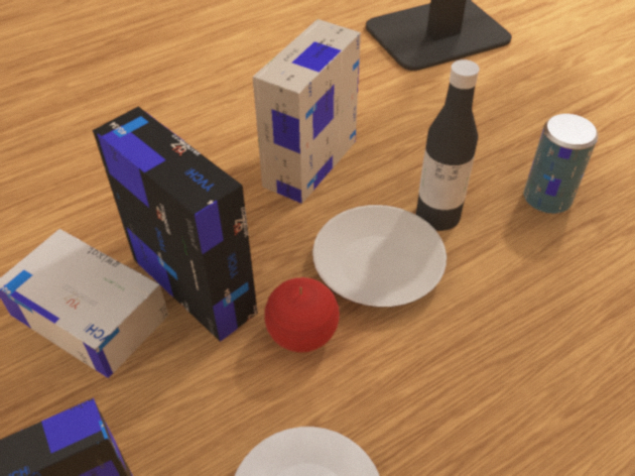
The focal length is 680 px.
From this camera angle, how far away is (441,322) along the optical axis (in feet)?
2.611

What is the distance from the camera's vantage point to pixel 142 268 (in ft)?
2.797

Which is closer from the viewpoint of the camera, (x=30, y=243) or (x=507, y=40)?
(x=30, y=243)

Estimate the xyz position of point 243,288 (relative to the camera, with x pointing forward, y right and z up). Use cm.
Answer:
(75.1, -8.2, -5.5)

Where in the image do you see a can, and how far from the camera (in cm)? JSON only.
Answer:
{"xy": [560, 163], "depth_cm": 84.3}

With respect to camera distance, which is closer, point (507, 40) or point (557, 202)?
point (557, 202)

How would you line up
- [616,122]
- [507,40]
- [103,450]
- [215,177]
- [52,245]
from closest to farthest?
1. [103,450]
2. [215,177]
3. [52,245]
4. [616,122]
5. [507,40]

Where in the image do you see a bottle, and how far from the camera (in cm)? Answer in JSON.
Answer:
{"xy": [449, 152], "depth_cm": 79.2}

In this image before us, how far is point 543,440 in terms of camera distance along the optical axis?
69.8cm

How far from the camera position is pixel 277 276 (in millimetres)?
843

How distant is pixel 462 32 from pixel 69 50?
68.6 cm

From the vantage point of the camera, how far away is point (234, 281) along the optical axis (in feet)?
2.396

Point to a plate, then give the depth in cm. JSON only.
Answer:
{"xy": [379, 256], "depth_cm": 85.9}

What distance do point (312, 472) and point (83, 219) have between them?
465mm

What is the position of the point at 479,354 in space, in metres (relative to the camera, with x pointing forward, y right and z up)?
(0.767, 0.183, -0.132)

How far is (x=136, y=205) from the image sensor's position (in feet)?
2.403

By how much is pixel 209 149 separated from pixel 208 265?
1.192 ft

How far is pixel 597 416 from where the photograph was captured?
71.6 centimetres

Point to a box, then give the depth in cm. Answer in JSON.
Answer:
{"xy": [181, 219], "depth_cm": 65.4}

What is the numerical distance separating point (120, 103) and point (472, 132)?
57.8 centimetres

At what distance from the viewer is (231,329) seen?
0.782 meters
